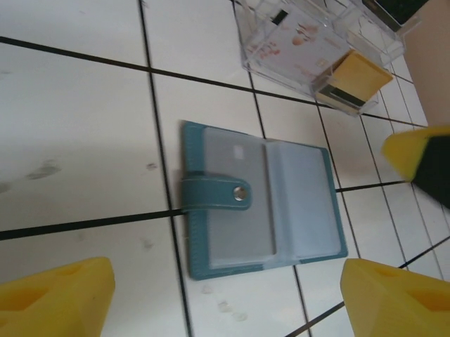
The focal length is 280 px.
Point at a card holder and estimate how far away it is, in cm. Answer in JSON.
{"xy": [260, 203], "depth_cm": 20.3}
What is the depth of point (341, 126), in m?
0.333
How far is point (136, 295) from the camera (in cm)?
14.6
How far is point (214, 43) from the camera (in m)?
0.239
